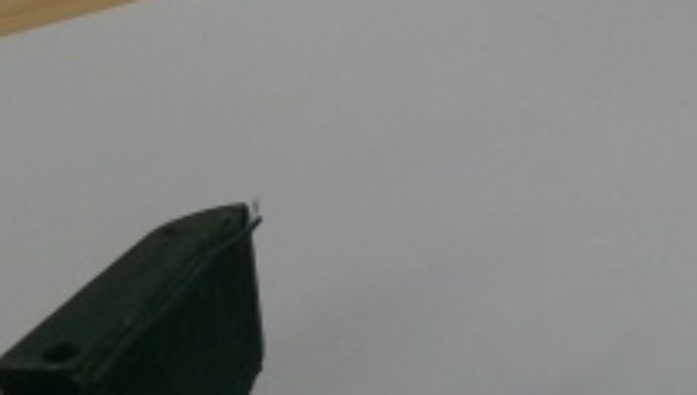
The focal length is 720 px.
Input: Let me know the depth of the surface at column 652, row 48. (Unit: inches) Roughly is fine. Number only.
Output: 13
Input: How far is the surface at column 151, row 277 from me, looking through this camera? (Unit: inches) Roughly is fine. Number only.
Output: 3
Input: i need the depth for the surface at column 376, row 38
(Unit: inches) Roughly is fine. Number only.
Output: 14
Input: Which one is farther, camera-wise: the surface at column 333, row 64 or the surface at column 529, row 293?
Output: surface at column 333, row 64
